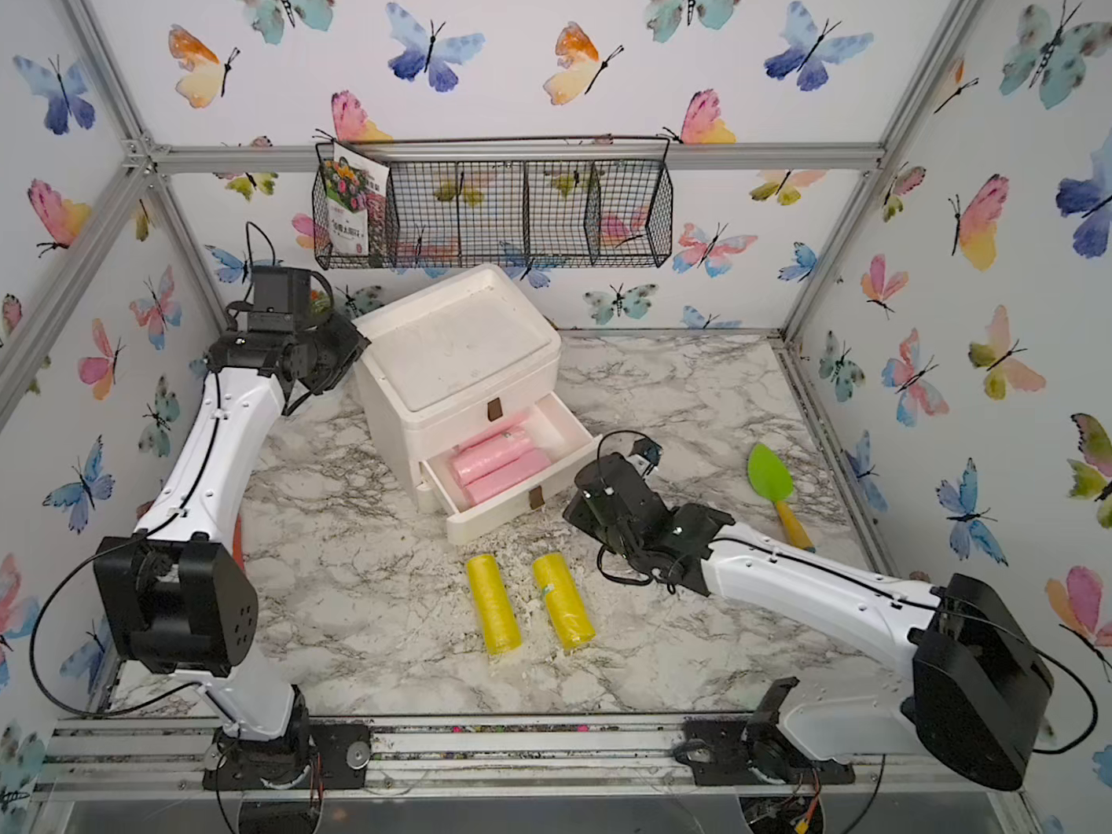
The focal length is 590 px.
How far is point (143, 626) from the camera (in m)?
0.46
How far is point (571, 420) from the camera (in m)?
0.91
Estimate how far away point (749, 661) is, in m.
0.83
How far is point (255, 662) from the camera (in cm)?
57.5
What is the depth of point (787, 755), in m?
0.64
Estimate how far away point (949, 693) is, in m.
0.41
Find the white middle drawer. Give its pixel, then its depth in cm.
(480, 480), 88.0 cm
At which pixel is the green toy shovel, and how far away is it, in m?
(768, 474), 1.016 m
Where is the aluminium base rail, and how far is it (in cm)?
(640, 753), 76.3 cm
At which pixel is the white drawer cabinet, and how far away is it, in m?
(458, 376), 0.850 m
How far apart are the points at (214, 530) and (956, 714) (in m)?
0.56
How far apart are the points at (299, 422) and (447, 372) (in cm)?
38.7
